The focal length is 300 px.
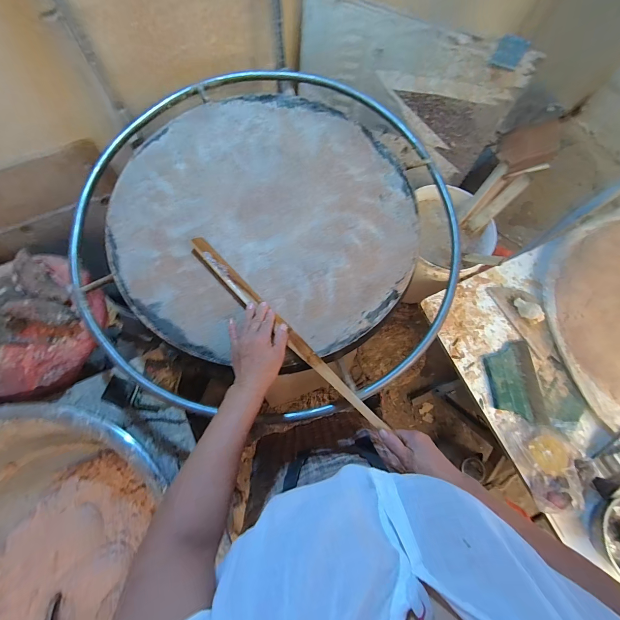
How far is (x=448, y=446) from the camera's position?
1322mm

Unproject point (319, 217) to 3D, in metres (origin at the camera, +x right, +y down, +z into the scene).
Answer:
(0.020, -0.193, 0.626)

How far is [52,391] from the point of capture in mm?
688

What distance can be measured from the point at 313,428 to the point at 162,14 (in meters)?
1.094

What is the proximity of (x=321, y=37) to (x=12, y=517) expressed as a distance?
1.348 metres

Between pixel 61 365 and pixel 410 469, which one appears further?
pixel 61 365

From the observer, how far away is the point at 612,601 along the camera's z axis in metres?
0.329

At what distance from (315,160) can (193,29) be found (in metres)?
0.463

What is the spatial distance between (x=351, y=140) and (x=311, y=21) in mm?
386

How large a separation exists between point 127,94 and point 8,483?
0.937 metres

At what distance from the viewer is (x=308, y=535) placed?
0.251 metres

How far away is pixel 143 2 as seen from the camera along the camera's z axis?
65.2cm

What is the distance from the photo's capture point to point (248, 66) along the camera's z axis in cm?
84.3

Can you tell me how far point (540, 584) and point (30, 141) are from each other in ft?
4.114

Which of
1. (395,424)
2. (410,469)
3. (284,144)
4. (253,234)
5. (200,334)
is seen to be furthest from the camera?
(395,424)

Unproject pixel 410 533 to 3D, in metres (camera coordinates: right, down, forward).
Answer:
(0.087, 0.195, 0.260)

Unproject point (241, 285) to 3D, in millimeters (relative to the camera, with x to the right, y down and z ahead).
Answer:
(-128, -46, 563)

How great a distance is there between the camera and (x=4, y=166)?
2.655 ft

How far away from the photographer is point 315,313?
565mm

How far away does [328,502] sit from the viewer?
28.3 cm

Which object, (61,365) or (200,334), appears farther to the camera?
(61,365)

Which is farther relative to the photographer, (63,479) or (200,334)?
(63,479)

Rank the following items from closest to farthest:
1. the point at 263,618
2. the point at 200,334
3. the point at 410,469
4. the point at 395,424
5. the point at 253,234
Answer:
the point at 263,618 → the point at 410,469 → the point at 200,334 → the point at 253,234 → the point at 395,424
